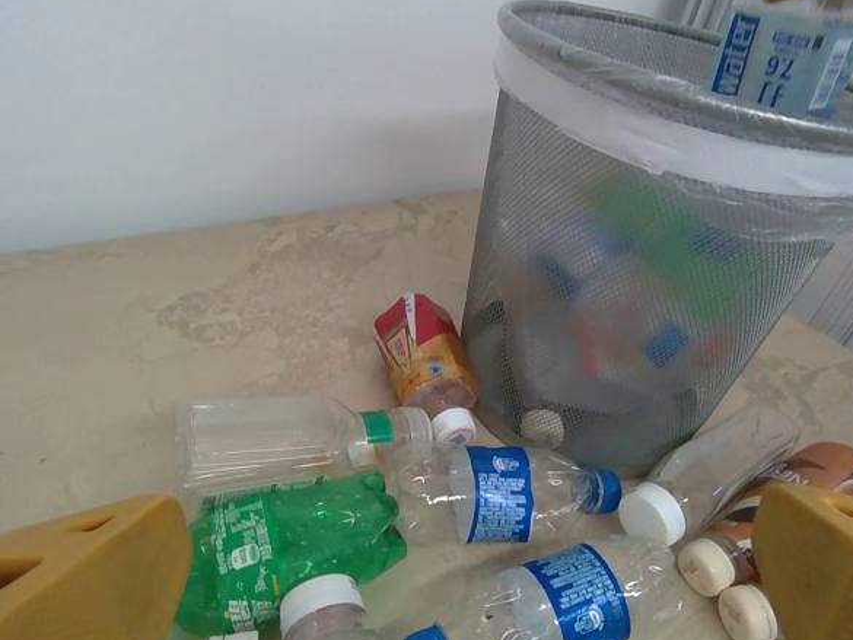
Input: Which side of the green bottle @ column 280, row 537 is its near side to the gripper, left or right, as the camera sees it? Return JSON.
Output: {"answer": "right"}
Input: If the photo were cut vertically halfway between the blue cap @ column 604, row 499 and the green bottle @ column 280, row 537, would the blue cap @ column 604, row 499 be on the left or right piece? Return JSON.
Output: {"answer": "right"}
